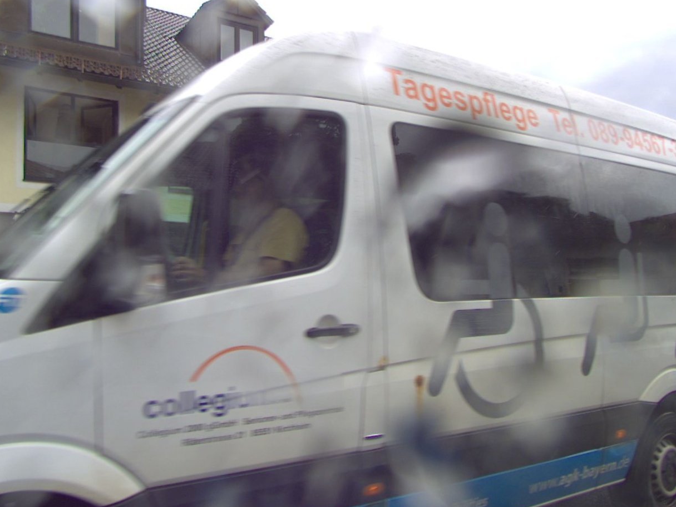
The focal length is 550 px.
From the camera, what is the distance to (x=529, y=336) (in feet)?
9.19

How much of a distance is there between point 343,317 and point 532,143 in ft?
5.06

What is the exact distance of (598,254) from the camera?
324 cm

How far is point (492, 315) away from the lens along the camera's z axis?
2.67 metres

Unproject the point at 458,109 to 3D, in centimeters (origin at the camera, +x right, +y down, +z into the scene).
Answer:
(58, -67, 278)

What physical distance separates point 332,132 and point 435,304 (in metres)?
0.85

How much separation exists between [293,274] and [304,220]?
8.4 inches

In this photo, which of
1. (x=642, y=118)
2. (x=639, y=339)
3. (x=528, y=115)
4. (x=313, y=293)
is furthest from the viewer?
(x=642, y=118)

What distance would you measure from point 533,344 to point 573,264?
55 cm

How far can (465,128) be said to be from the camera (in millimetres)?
2785

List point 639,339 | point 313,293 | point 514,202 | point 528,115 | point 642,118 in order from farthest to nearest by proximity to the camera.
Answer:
point 642,118
point 639,339
point 528,115
point 514,202
point 313,293

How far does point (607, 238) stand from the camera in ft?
10.6

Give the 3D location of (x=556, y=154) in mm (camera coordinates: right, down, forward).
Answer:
(1136, -500, 3072)

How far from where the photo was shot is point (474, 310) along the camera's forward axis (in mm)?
2629

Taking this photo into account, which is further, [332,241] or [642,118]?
[642,118]

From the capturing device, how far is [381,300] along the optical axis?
7.60 ft

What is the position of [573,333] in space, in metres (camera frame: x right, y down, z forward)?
(1.22, 0.41, 3.05)

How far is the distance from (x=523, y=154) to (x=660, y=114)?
4.73 ft

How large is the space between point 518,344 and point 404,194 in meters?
0.89

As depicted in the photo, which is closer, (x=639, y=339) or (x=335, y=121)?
(x=335, y=121)

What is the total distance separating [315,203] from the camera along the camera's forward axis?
7.13 ft

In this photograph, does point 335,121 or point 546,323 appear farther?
point 546,323

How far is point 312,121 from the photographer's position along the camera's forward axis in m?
2.54
